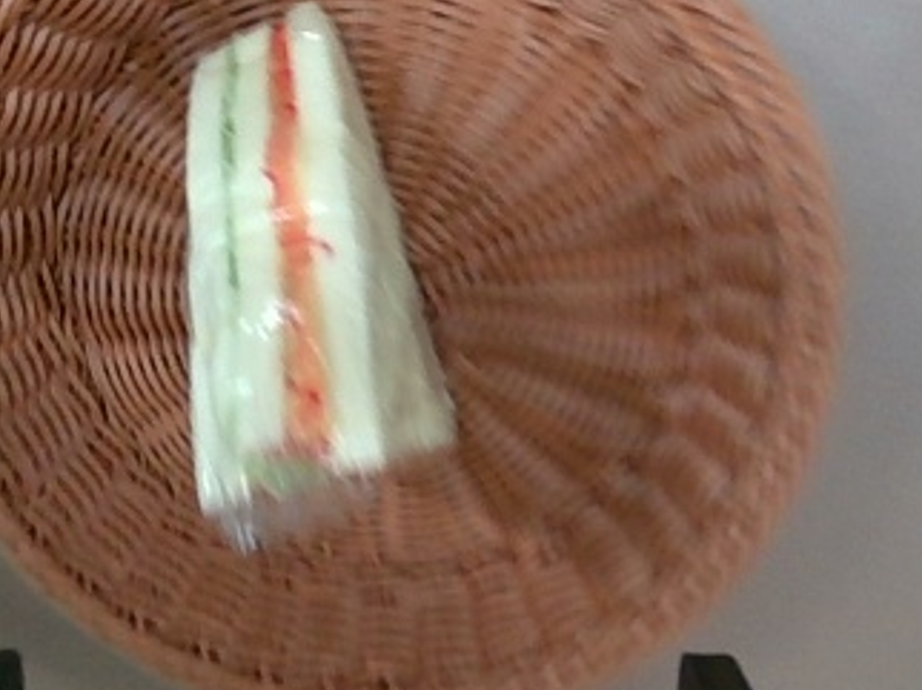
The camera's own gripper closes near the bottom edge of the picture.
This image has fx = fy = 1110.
For the TCP to reach the sandwich, what translation is needed in the TCP frame? Use a full sentence. Answer: Seen from the gripper's frame, the fingertips reach the sandwich by moving 1.0 inches left, 1.5 inches up and 5.3 inches forward.
Looking at this frame, how far are the fingertips from the shallow reddish-brown basket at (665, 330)? Use a full sentence. Answer: The gap between the jaw tips and the shallow reddish-brown basket is about 9.2 inches.
